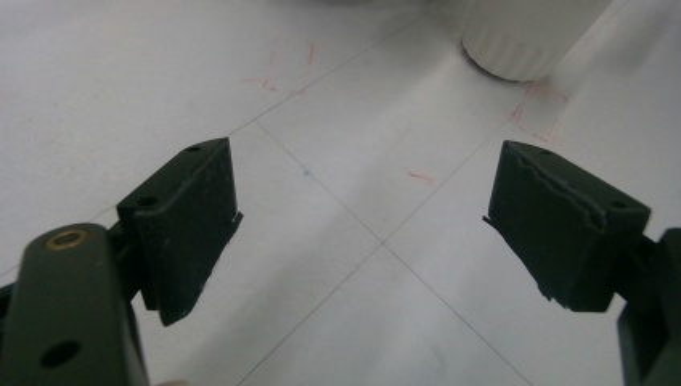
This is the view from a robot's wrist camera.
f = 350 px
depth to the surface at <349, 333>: 13.7 cm
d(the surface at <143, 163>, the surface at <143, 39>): 8.8 cm
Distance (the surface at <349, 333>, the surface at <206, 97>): 13.9 cm
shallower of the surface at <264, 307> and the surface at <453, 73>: the surface at <264, 307>
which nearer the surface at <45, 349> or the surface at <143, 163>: the surface at <45, 349>
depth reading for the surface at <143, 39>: 20.2 cm
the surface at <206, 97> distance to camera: 18.6 cm
